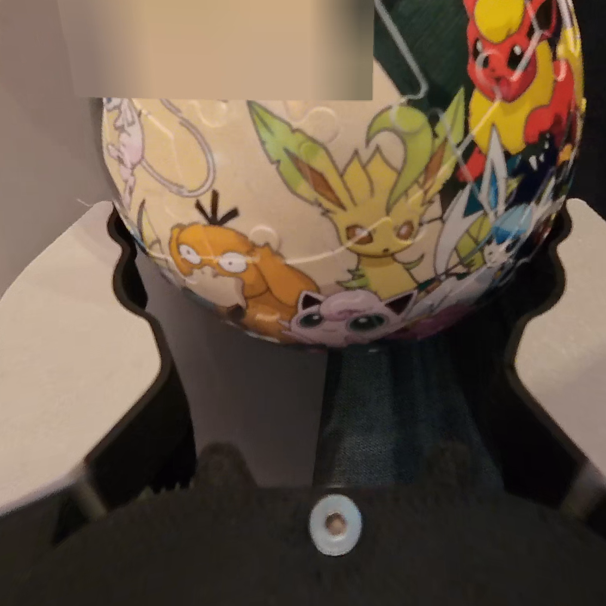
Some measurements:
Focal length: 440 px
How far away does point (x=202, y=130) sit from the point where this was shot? About 7.0 cm
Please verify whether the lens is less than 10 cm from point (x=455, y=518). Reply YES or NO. YES
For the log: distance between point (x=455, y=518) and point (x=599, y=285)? About 5.8 cm
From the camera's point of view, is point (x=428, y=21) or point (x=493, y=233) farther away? Point (x=493, y=233)
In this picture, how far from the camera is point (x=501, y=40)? About 6.3 cm
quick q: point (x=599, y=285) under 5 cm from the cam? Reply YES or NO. NO
